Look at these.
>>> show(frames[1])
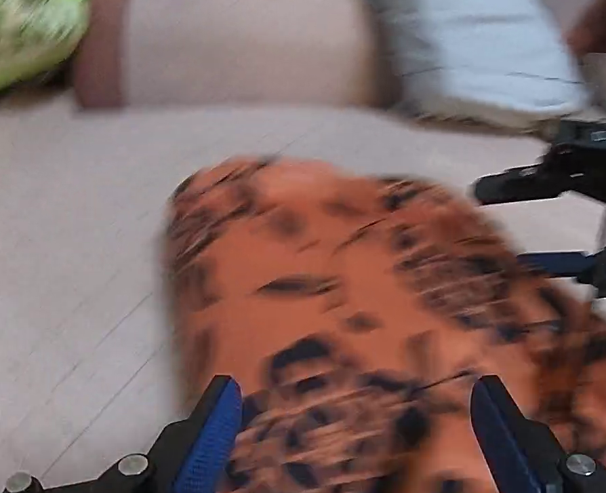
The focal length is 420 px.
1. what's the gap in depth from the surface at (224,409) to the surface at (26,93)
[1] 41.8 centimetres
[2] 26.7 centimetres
1
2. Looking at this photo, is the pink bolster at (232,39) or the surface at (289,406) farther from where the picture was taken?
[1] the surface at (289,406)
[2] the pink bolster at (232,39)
2
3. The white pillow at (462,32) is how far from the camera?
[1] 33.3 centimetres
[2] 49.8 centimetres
2
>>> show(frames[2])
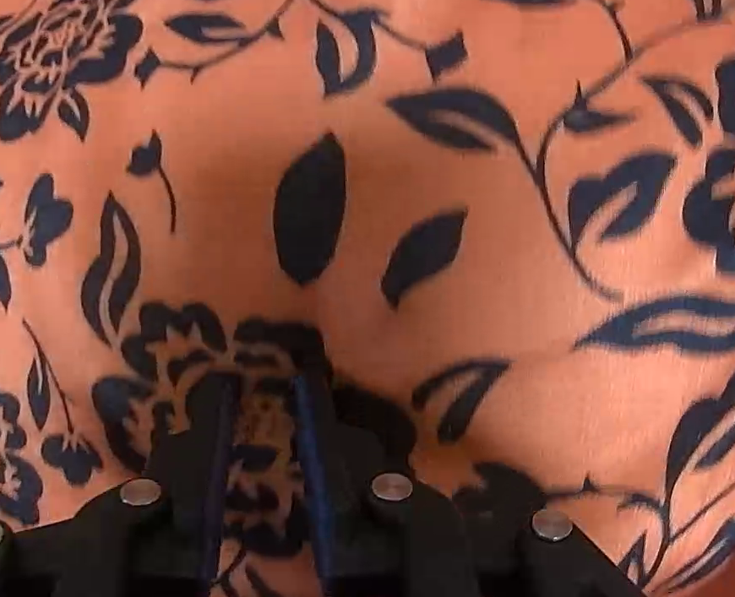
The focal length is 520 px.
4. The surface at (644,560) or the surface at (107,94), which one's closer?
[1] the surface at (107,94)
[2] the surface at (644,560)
2
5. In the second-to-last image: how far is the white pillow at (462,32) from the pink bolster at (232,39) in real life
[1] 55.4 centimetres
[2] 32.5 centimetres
2
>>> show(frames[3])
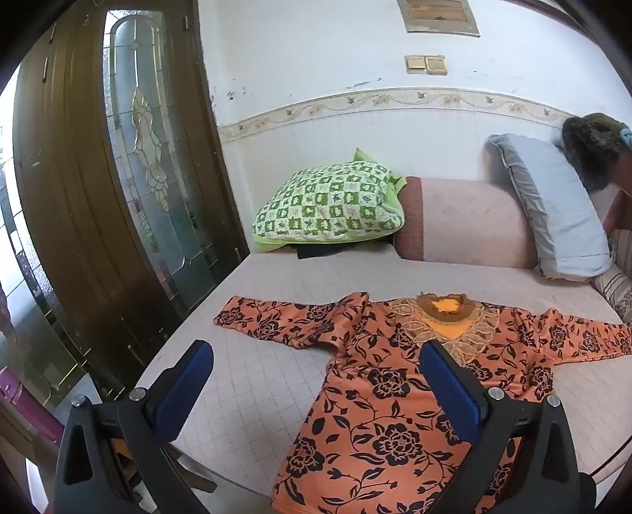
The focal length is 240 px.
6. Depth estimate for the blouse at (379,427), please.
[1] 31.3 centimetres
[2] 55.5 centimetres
1
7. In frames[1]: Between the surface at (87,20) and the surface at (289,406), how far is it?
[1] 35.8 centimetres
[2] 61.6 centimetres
2
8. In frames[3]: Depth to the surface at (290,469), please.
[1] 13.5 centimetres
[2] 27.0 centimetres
2
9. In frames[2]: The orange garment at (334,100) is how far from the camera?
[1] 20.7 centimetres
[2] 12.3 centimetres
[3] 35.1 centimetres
2
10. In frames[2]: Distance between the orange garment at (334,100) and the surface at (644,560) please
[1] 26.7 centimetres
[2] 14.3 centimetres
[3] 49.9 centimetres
2
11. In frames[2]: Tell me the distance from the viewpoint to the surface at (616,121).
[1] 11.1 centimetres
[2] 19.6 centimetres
1
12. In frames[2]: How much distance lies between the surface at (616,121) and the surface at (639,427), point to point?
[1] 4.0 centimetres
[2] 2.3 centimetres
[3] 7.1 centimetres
3
